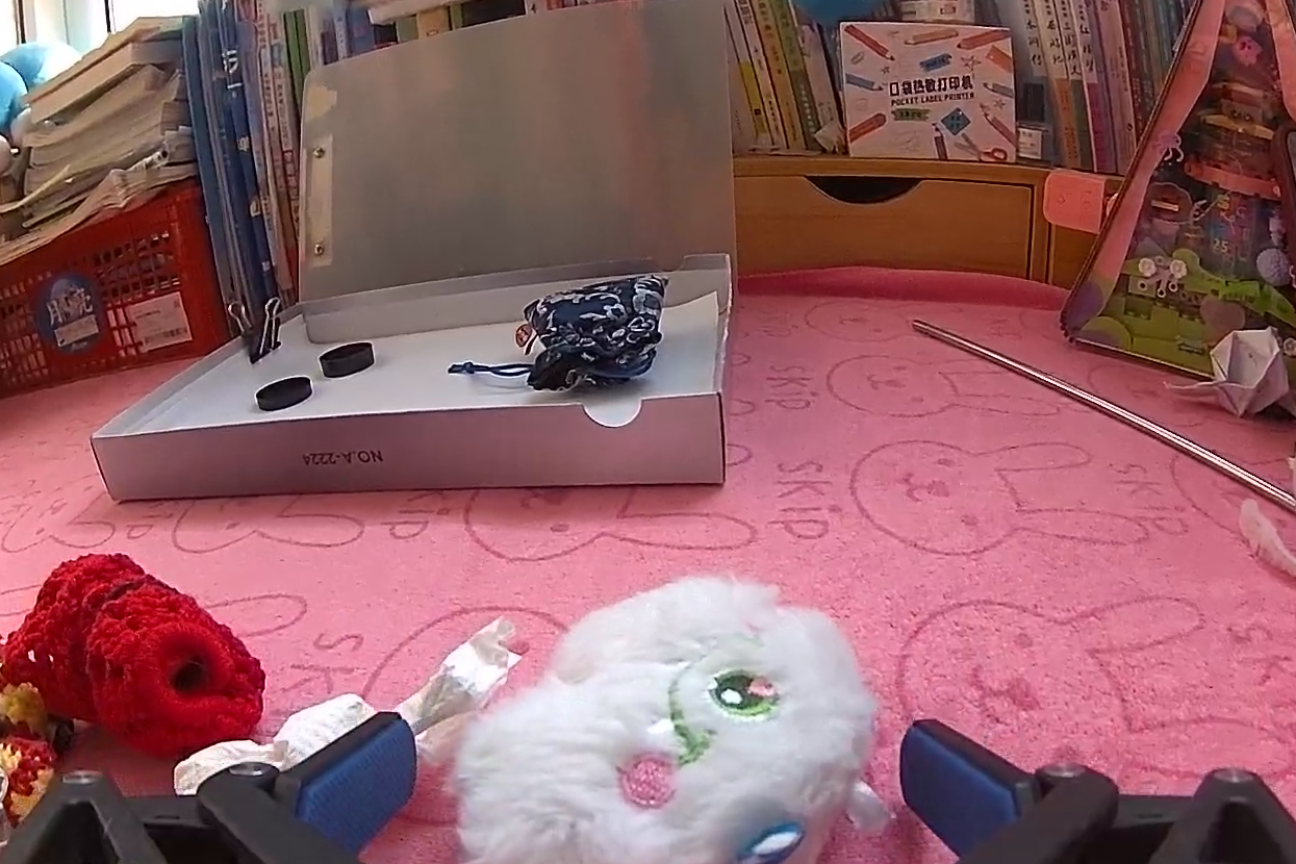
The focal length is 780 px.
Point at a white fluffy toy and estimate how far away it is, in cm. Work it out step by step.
Pixel: (687, 754)
Edge pixels: (455, 783), (871, 731)
Size in the image = √((871 − 455)² + (783 − 731)²) = 419 px
Actual size ≈ 6.9 cm
Distance = focal length × actual size ÷ size in the image = 780 × 6.9 ÷ 419 = 12.8 cm
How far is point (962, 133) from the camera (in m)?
0.431
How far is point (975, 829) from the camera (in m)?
0.099
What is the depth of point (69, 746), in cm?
17.3
